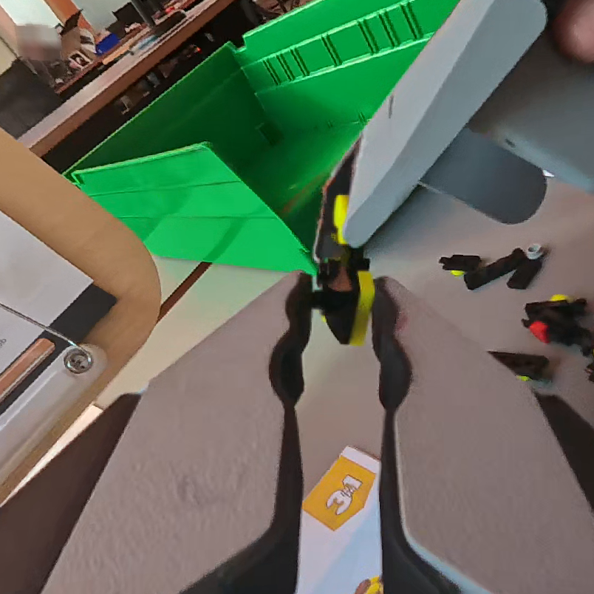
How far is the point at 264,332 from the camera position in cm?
11.0

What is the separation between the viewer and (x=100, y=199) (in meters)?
0.511

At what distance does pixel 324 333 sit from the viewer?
1.011 ft

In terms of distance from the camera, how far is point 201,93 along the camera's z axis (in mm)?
592

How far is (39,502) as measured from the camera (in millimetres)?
78

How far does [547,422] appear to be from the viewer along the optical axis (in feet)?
0.280

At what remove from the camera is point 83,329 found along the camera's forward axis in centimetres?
29.1
